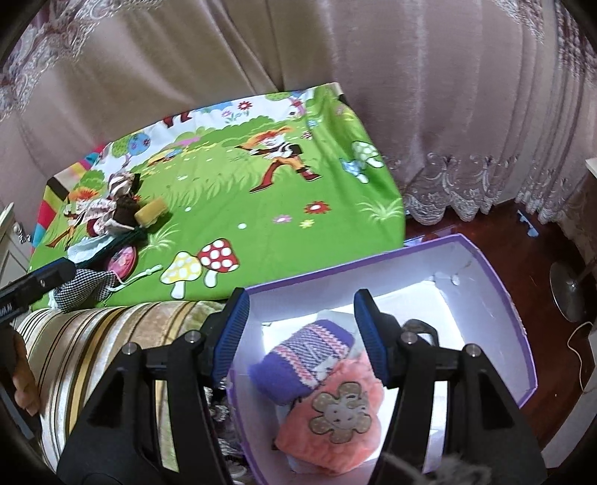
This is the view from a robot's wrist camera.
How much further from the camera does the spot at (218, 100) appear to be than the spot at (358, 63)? Approximately 0.113 m.
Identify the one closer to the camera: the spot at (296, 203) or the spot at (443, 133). Pretty sure it's the spot at (296, 203).
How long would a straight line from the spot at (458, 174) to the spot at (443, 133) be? Looks like 0.201 m.
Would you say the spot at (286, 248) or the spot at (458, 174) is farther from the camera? I'd go with the spot at (458, 174).
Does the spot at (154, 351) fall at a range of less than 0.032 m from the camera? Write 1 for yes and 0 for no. 0
